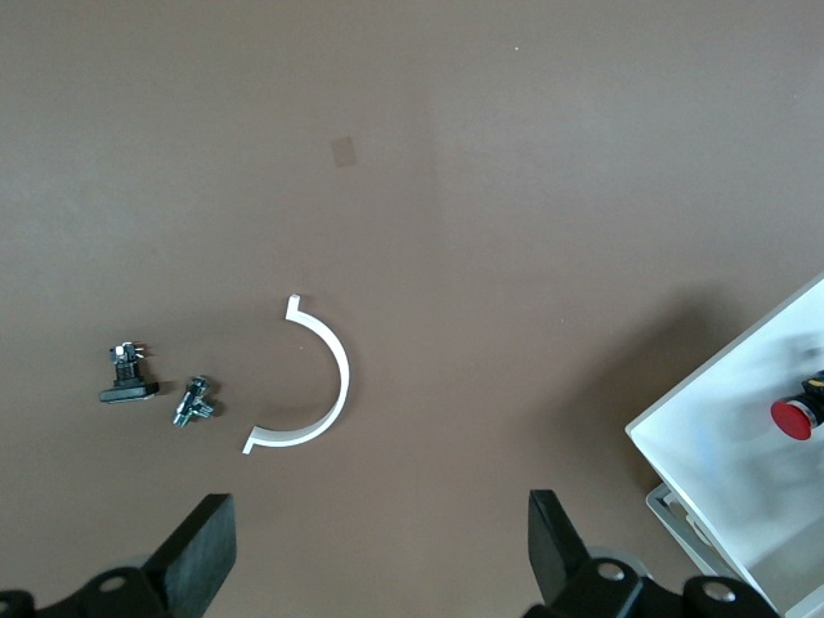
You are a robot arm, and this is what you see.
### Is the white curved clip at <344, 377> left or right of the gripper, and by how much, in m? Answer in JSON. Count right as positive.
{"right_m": -0.073}

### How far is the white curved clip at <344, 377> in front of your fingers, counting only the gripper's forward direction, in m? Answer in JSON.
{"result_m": 0.412}

